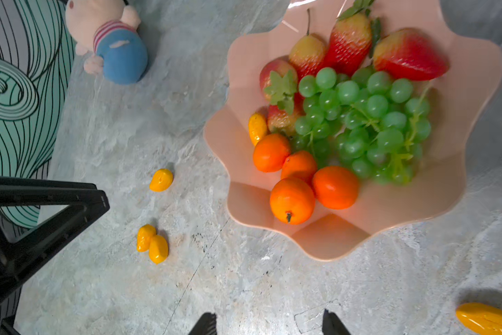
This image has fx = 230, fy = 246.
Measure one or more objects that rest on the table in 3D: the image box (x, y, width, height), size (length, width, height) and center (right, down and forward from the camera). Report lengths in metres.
yellow mango: [149, 235, 20, 29]; [0.035, 0.020, 0.020]; [-0.133, 0.115, 0.344] m

